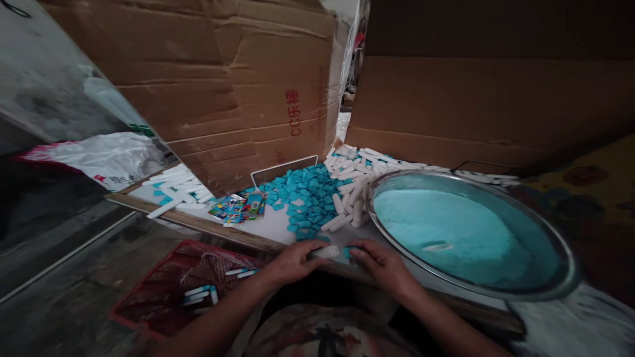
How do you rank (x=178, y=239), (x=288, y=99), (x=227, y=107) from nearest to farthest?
(x=227, y=107), (x=288, y=99), (x=178, y=239)

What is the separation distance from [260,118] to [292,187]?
0.265 m

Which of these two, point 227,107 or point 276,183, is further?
point 276,183

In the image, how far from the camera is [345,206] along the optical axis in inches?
17.91

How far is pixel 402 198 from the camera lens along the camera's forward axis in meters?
0.452

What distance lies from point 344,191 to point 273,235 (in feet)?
0.843

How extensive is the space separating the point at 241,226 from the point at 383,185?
0.425 metres

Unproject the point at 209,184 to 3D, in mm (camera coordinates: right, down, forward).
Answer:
(-259, 18, 392)

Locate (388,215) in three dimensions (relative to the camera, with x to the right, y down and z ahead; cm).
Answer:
(19.6, 12.3, 40.1)

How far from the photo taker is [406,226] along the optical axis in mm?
391

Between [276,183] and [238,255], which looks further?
[238,255]

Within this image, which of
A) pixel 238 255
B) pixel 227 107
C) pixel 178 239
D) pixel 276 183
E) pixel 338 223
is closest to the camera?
pixel 227 107

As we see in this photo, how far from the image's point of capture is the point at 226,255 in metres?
0.772

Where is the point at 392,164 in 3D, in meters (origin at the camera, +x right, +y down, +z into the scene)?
(0.303, -0.074, 0.586)

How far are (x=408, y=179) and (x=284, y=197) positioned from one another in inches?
15.56

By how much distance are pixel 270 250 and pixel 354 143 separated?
0.570 metres

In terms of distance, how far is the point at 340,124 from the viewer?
35.24 inches

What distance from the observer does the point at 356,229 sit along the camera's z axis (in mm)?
414

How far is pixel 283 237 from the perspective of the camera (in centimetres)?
38.6

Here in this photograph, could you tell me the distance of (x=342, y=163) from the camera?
0.569 m

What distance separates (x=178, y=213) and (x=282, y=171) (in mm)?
327

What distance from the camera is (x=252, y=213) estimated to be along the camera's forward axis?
414 mm

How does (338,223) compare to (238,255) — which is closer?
(338,223)
